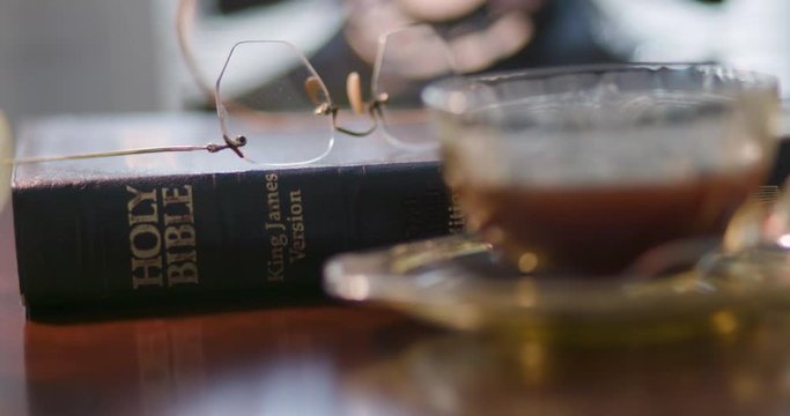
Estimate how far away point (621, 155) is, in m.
0.577
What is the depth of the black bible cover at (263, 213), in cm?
64.7
